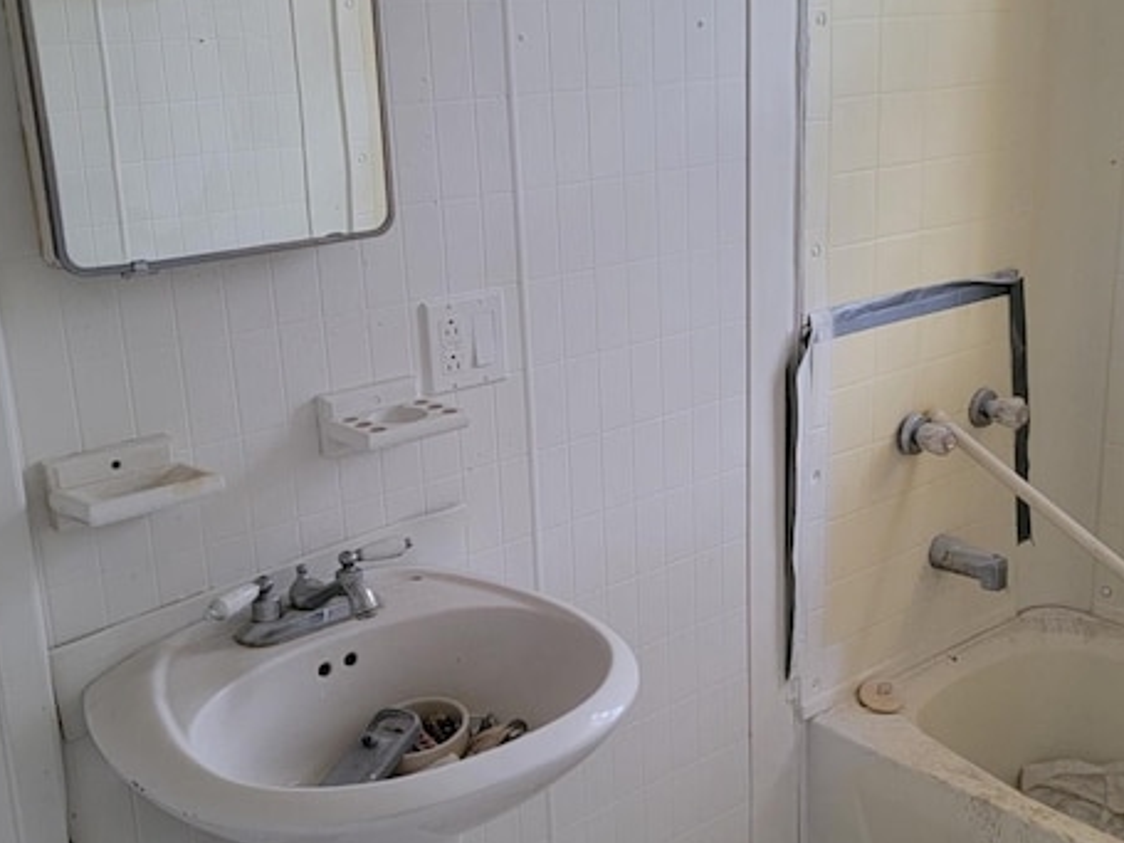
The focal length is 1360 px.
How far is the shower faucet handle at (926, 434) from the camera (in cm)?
233.0
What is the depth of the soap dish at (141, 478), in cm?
141.7
